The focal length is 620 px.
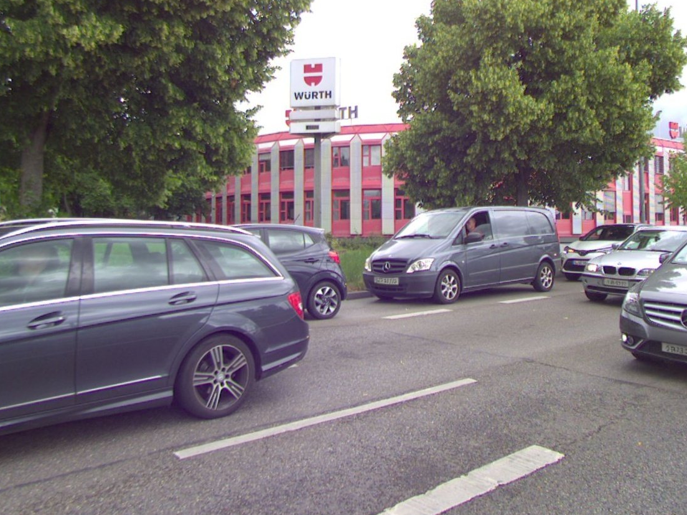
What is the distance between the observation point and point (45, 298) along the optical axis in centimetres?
399

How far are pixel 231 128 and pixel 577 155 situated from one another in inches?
458

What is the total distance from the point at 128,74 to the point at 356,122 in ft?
102

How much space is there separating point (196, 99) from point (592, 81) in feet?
37.0

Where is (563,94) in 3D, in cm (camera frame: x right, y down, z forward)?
(611, -435, 1685)

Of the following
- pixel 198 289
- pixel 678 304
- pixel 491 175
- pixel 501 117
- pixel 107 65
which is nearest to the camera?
pixel 198 289

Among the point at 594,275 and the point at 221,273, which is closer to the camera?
the point at 221,273

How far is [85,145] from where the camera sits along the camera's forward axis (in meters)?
12.4

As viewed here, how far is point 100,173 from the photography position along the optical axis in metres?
14.9

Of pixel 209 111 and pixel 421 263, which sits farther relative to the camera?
pixel 209 111

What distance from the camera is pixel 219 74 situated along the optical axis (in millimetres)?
10861

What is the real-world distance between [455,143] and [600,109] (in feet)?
13.9

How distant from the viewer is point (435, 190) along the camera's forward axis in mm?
19024

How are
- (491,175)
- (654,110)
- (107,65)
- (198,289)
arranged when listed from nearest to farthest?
1. (198,289)
2. (107,65)
3. (491,175)
4. (654,110)

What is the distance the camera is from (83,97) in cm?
1106

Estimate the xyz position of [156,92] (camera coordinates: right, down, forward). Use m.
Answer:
(-3.47, -2.94, 11.28)

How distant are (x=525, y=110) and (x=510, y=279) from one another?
200 inches

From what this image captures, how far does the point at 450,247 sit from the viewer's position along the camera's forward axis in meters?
11.6

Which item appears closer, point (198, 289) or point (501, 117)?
point (198, 289)

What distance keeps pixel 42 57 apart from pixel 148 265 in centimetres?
592

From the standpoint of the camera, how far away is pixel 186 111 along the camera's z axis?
1176 cm

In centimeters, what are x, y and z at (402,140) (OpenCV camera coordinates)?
(186, -355, 1915)

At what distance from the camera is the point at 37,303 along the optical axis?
395 centimetres
